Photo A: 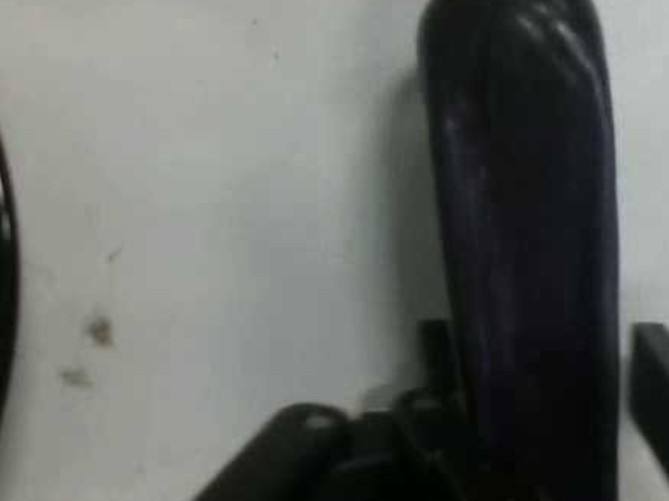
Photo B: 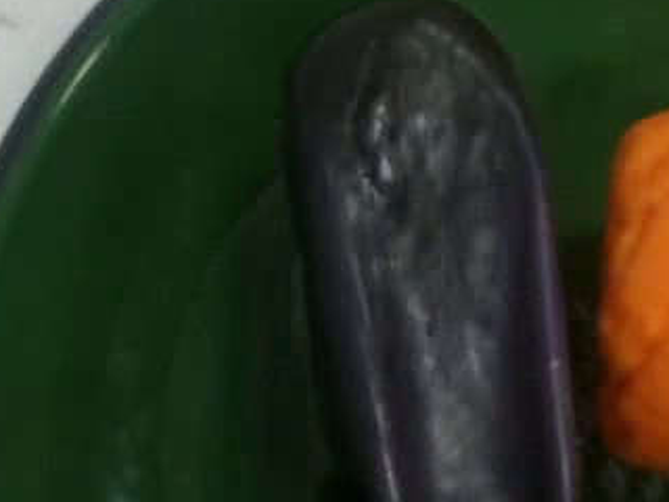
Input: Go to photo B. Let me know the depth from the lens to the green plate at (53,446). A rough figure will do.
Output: It's about 0.23 m away.
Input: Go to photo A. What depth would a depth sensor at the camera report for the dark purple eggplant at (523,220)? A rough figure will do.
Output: It's about 0.18 m away.
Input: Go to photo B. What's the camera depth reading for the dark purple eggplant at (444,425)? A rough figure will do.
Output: The dark purple eggplant at (444,425) sits about 0.15 m away.
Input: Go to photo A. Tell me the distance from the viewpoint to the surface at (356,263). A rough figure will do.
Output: Maybe 0.23 m.
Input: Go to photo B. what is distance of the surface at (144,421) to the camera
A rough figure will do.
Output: Close to 0.23 m.
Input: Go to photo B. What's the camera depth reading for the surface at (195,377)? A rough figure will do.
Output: Close to 0.24 m.
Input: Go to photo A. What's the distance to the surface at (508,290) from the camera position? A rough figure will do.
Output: Approximately 0.18 m.
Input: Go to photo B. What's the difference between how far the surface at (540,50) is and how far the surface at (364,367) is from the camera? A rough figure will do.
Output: 0.08 m, approximately.
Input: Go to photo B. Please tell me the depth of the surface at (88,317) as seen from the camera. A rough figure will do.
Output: Depth: 0.23 m.
